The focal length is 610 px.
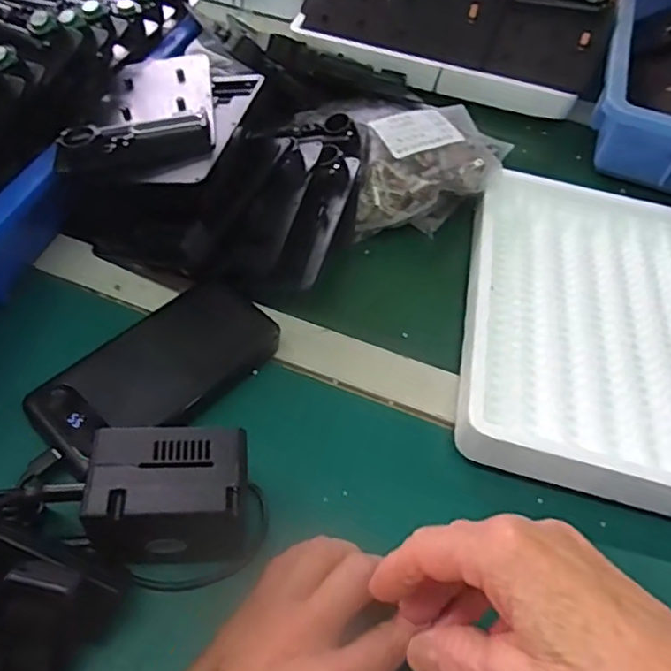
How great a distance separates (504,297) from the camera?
0.48 meters

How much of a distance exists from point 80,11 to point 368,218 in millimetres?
281

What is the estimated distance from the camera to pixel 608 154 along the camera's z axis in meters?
0.61

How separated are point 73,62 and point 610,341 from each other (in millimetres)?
442

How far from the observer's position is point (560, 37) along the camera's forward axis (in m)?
0.69

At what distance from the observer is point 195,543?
0.34 m

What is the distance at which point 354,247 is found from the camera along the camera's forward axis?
0.51 metres

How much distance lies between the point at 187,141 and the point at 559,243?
31.8cm

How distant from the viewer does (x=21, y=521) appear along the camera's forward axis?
316 mm

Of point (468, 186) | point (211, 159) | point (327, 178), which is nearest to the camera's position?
point (211, 159)

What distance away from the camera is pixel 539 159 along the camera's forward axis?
0.65 m

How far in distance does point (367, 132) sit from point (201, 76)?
0.484 feet

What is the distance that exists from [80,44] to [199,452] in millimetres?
322

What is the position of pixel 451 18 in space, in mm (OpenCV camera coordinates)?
(129, -356, 672)

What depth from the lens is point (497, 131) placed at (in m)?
0.67

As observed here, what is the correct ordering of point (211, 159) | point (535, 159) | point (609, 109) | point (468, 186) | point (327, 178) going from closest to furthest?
point (211, 159) → point (327, 178) → point (468, 186) → point (609, 109) → point (535, 159)

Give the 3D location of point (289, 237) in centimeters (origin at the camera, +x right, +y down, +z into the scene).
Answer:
(-3.3, -7.1, 43.5)

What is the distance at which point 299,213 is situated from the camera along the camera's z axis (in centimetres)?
44.7

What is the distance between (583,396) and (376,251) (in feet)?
0.64

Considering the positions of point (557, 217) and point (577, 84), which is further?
point (577, 84)

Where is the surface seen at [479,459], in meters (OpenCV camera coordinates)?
(0.086, 0.073, 0.384)

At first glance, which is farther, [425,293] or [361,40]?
[361,40]
